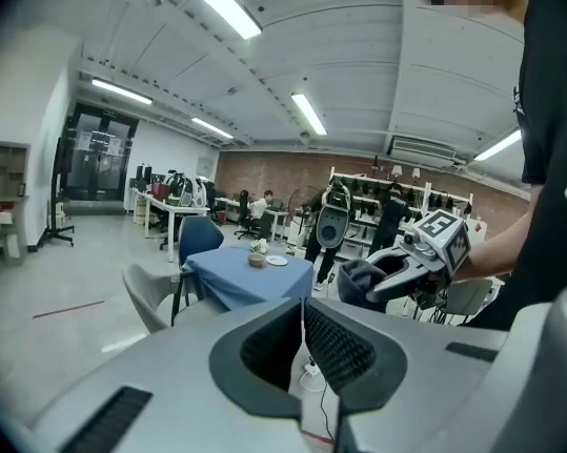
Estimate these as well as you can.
**how about the surface at (412,146), is it farther than 5.3m from the camera
Return a boolean.**
False

**How far does the surface at (412,146) sit from the surface at (424,170)? Answer in meters. Answer in a sentence.**
That's roughly 0.91m.

**So how far is the surface at (356,107) from the surface at (281,188)? Answer in meters. Answer in a sentence.**
It comes to 2.90m.

